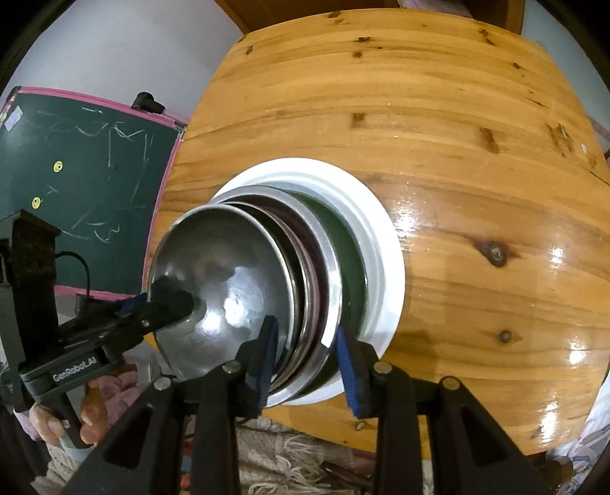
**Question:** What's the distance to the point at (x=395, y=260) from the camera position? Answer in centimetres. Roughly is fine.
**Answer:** The point at (x=395, y=260) appears at a camera distance of 16 cm.

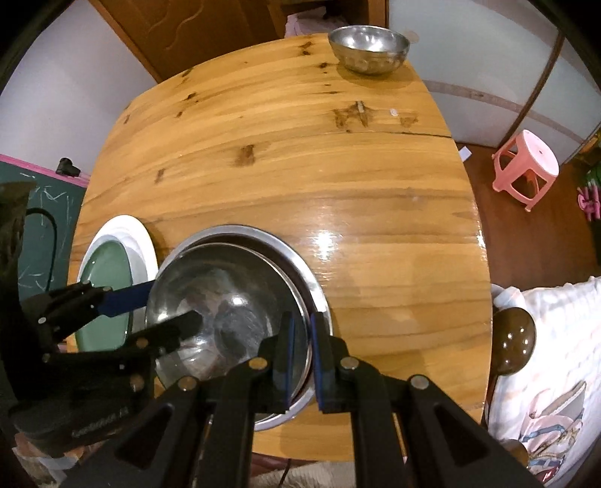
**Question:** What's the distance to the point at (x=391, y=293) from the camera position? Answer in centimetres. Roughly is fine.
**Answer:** The point at (x=391, y=293) appears at a camera distance of 18 cm.

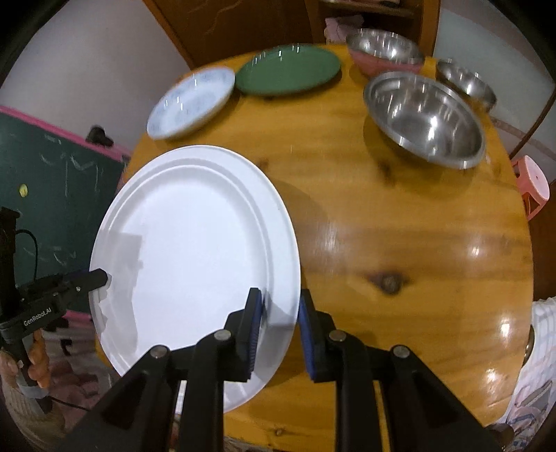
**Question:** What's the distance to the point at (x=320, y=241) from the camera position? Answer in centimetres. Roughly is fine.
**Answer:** The point at (x=320, y=241) appears at a camera distance of 20 cm.

